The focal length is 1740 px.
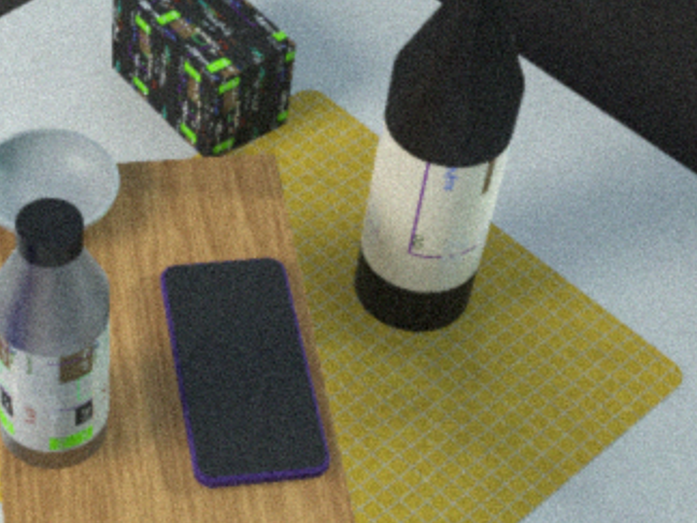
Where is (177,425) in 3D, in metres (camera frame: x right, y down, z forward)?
(-0.086, 0.082, 0.871)

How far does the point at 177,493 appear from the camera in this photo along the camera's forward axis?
844mm

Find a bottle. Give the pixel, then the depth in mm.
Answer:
[446, 136], 980 mm

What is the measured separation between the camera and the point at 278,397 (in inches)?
34.65

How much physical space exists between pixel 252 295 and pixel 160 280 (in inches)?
2.05

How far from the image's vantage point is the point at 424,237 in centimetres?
104.3

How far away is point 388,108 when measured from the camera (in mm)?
1006

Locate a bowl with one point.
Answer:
[46, 175]

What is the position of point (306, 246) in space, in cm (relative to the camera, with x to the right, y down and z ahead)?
(-2.8, -1.0, 114.7)

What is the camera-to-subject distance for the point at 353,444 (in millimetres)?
1047

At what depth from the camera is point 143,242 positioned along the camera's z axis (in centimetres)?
94.9

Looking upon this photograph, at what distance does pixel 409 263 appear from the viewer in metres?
1.062

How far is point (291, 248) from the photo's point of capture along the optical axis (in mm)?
958

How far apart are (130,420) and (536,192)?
1.418 ft

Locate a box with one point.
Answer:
(201,54)
